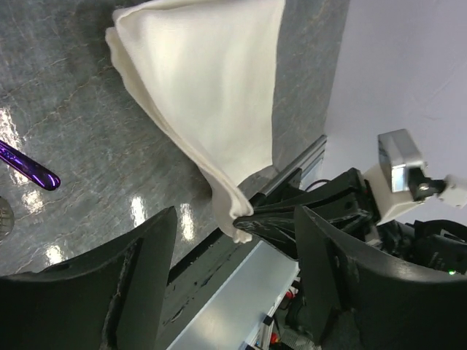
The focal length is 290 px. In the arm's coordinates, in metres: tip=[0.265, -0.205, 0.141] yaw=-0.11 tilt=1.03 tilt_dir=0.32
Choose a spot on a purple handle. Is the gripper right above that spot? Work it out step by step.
Purple handle: at (31, 169)
Where the gripper would land: (86, 153)
Gap right in the image: about -0.039 m
Gap up in the image: about 0.005 m, ignoring height (the point only appears below the landing spot because of the viewpoint)
Image right, in the arm's axes = (cos(yaw), sin(yaw)) = (cos(-0.11), sin(-0.11)) = (0.994, -0.110)
Image up, in the arm's axes = (-sin(yaw), cos(yaw)) = (0.110, 0.994)
Move = gap right * image right + gap up * image up = -0.039 * (0.994, -0.110) + 0.005 * (0.110, 0.994) = (-0.038, 0.009) m
New position = tip + move = (0.265, -0.205) + (-0.038, 0.009) = (0.227, -0.196) m
Distance to move = sqrt((-0.038)^2 + 0.009^2) = 0.039 m
Lined up (within 0.02 m)? 0.039 >= 0.02, so no
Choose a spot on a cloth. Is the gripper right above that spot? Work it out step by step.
Cloth: at (193, 60)
Where the gripper would land: (86, 153)
Gap right in the image: about 0.111 m
Gap up in the image: about 0.053 m
Image right, in the arm's axes = (cos(yaw), sin(yaw)) = (cos(-0.11), sin(-0.11)) = (0.994, -0.110)
Image up, in the arm's axes = (-sin(yaw), cos(yaw)) = (0.110, 0.994)
Move = gap right * image right + gap up * image up = 0.111 * (0.994, -0.110) + 0.053 * (0.110, 0.994) = (0.116, 0.040) m
New position = tip + move = (0.265, -0.205) + (0.116, 0.040) = (0.381, -0.165) m
Distance to move = sqrt(0.116^2 + 0.040^2) = 0.123 m
Lined up (within 0.02 m)? 0.123 >= 0.02, so no
